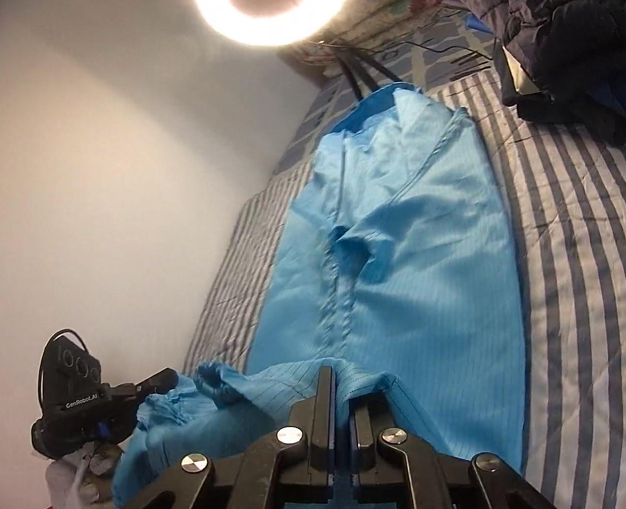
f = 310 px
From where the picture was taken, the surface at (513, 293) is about 18.1 centimetres away.
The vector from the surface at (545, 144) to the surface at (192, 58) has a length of 92.1 centimetres.
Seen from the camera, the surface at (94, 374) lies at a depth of 23.7 centimetres.
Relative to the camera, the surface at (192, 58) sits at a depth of 73.8 centimetres.
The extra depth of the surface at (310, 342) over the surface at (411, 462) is 24.9 centimetres.
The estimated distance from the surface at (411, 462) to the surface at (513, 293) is 17.0 centimetres.
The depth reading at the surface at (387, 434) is 7.2 centimetres.
